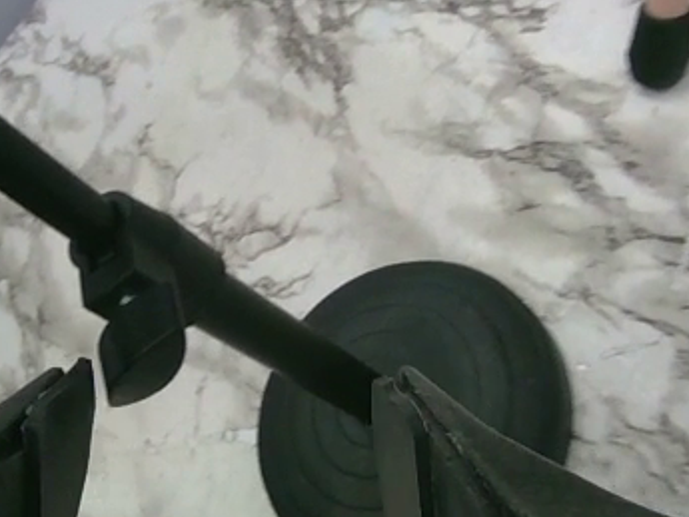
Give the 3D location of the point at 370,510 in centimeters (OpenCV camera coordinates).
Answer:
(0.8, 7.9, 24.3)

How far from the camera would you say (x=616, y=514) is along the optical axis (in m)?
0.081

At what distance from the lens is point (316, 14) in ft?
1.311

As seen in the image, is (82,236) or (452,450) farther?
(82,236)

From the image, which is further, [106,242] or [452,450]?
[106,242]

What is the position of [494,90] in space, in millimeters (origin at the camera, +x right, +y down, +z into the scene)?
(58, -66, 317)

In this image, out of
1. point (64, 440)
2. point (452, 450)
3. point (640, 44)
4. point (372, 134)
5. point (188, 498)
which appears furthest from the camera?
point (372, 134)

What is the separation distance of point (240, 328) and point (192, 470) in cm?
15.9

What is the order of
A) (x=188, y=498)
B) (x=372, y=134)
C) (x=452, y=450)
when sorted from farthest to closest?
(x=372, y=134) > (x=188, y=498) > (x=452, y=450)

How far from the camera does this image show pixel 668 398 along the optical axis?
0.766 ft

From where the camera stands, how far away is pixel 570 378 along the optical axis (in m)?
0.251

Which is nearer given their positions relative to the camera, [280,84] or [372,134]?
[372,134]

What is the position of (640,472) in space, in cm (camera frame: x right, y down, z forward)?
(8.3, 6.1, 22.8)

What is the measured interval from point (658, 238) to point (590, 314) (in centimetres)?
3.1

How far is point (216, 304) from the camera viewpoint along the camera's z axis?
17.0 cm

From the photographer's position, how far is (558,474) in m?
0.094

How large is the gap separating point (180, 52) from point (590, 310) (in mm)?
295

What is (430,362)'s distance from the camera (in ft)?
0.840

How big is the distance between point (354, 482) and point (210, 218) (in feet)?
0.556

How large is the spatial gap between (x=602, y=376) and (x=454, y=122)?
0.122m

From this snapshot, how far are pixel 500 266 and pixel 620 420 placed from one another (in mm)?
68

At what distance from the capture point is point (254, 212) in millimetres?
361

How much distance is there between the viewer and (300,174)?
0.356m
